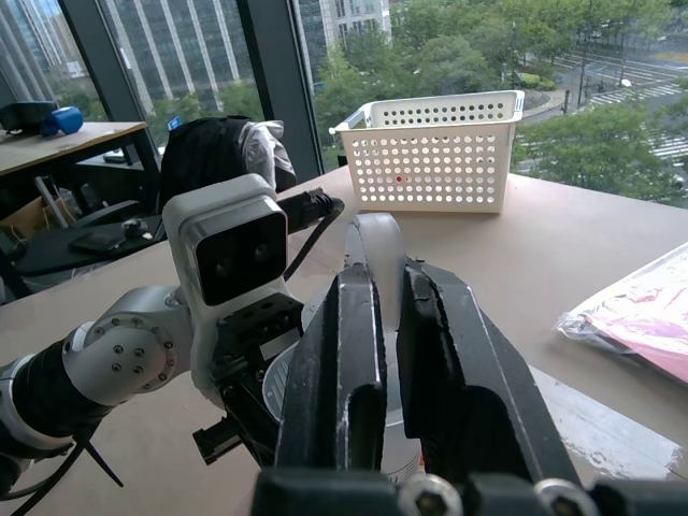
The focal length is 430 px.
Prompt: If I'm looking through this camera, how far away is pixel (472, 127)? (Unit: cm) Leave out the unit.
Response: 53.8

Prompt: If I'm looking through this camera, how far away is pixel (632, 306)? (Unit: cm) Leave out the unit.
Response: 34.8

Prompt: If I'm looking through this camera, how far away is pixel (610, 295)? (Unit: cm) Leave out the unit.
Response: 37.1

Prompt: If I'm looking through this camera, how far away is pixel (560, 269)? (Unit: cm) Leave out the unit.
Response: 44.7

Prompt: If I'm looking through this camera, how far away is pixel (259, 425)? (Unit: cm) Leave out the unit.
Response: 16.7

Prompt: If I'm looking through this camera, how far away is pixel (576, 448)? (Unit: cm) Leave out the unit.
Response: 28.2

